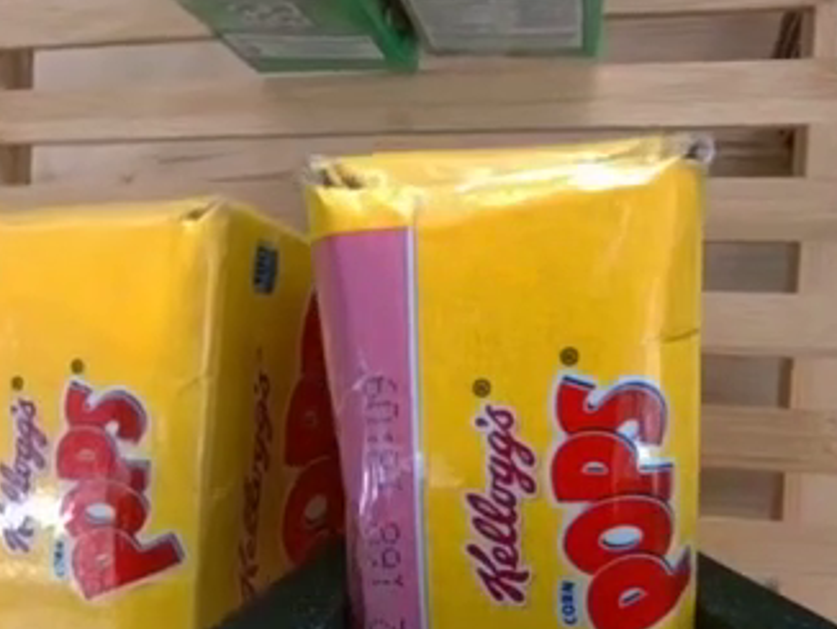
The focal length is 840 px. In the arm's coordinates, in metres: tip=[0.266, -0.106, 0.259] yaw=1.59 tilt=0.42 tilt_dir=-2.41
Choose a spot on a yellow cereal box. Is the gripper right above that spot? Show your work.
Yellow cereal box: pixel (522, 473)
Spot straight below the gripper: (510, 562)
Offset right in the picture ~ 0.007 m
Offset up in the picture ~ 0.016 m
Picture right, in the arm's axes = (cos(yaw), sin(yaw)) = (cos(1.59), sin(1.59)) = (-0.019, 1.000)
Picture up, in the arm's axes = (-sin(yaw), cos(yaw)) = (-1.000, -0.019)
Move = offset right * picture right + offset up * picture up = 0.007 * (-0.019, 1.000) + 0.016 * (-1.000, -0.019) = (-0.016, 0.007) m
Target = tip + move = (0.266, -0.106) + (-0.016, 0.007) = (0.250, -0.099) m
Length of the move = sqrt((-0.016)**2 + 0.007**2) = 0.017 m
Lined up (within 0.02 m)? 0.017 < 0.02, so yes
